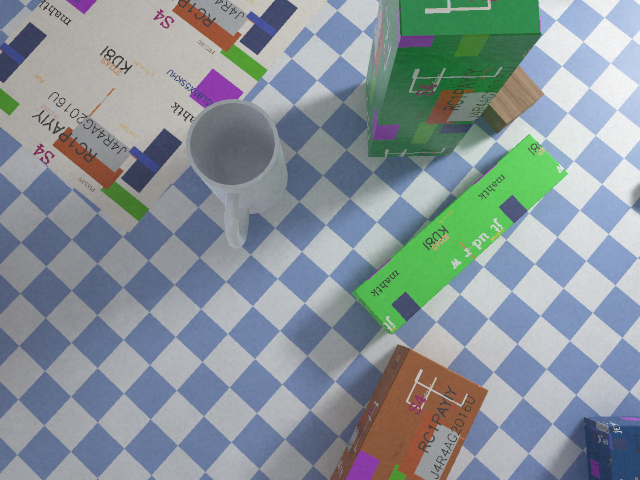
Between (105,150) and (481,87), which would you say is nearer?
(481,87)

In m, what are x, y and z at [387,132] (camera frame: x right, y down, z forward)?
(0.053, -0.084, 0.433)

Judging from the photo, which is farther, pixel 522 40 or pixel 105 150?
pixel 105 150

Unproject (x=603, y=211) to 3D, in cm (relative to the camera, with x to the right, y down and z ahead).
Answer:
(25.0, -2.5, 49.0)

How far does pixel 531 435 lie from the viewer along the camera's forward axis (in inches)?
18.28

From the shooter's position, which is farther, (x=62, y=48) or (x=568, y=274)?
(x=62, y=48)

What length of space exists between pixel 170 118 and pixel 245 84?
0.075 m

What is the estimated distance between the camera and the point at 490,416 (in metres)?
0.467

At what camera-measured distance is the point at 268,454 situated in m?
0.464

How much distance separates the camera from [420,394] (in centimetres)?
40.4

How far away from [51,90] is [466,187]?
38.8 centimetres

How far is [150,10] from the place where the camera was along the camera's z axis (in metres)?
0.520

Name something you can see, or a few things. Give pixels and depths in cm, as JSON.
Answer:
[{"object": "box", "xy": [441, 69], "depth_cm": 32.4}]

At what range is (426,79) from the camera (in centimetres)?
33.7

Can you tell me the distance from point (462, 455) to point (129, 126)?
40.8 centimetres

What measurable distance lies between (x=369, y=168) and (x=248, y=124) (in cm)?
11.6

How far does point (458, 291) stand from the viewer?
0.482 m

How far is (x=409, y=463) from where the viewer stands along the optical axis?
398 millimetres
